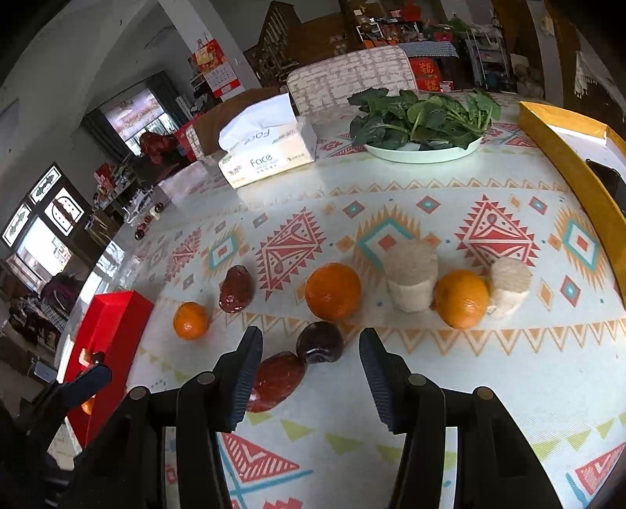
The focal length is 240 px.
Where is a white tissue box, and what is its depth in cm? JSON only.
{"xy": [279, 149], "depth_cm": 29.0}
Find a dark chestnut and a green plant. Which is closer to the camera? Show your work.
Dark chestnut: pixel (320, 342), depth ~ 12.9 cm
Green plant: pixel (401, 119), depth ~ 21.3 cm
Compare the depths: 12.9 < 21.3
Closer: dark chestnut
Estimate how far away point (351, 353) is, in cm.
13.9
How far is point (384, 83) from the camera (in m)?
0.544
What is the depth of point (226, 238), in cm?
27.9
